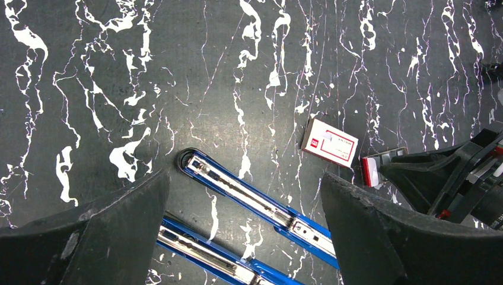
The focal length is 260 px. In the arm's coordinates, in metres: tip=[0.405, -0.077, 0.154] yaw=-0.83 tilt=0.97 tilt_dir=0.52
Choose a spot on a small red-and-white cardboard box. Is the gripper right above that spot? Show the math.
Small red-and-white cardboard box: at (327, 142)
Going straight down, the gripper lands at: (210, 168)
Gap right in the image ~ 0.146 m
Gap up in the image ~ 0.031 m
Image right, in the arm's axes = (cos(yaw), sin(yaw)) = (cos(-0.83), sin(-0.83)) = (0.675, -0.738)
Image up, in the arm's axes = (-sin(yaw), cos(yaw)) = (0.738, 0.675)
Move = gap right * image right + gap up * image up = 0.146 * (0.675, -0.738) + 0.031 * (0.738, 0.675) = (0.121, -0.087) m
Target = tip + move = (0.405, -0.077) + (0.121, -0.087) = (0.526, -0.164) m
Distance to move = sqrt(0.121**2 + (-0.087)**2) = 0.149 m
Lined up (within 0.02 m)? 0.149 >= 0.02, so no
